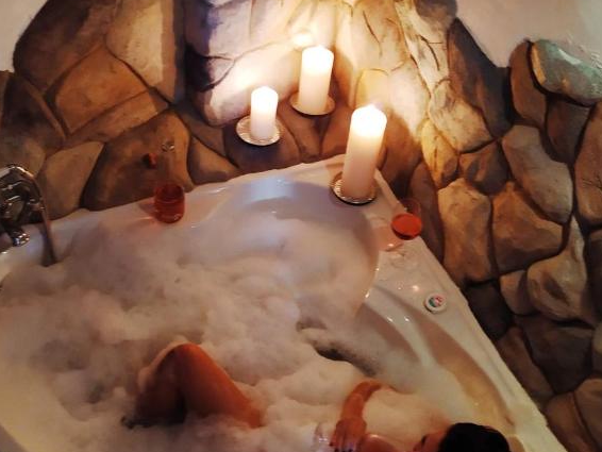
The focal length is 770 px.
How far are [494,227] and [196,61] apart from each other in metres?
0.86

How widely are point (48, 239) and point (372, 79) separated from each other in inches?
36.9

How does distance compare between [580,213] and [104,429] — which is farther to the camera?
[104,429]

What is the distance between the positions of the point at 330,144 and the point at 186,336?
2.33ft

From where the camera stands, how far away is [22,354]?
184 cm

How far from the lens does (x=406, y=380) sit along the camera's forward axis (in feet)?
6.18

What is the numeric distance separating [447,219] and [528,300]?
305mm

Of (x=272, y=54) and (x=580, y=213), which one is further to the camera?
(x=272, y=54)

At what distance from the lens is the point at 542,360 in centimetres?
168

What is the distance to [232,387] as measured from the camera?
176cm

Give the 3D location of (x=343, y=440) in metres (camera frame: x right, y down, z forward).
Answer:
(0.09, 0.46, 1.67)

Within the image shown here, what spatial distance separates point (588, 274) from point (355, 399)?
58cm

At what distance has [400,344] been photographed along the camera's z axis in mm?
1907

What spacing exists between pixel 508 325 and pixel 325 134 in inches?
31.5

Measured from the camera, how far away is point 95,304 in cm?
192

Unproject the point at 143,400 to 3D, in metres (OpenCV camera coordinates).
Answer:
(-0.37, 0.40, 1.78)

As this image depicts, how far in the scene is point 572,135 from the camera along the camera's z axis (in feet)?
4.68

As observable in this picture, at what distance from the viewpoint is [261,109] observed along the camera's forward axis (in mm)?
2087

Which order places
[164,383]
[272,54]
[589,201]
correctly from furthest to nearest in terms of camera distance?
[272,54], [164,383], [589,201]

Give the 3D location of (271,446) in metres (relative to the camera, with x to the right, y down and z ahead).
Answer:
(-0.07, 0.49, 1.72)

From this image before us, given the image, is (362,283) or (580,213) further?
(362,283)

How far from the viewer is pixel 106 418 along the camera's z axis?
1.79 meters

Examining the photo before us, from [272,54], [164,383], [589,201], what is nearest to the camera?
[589,201]
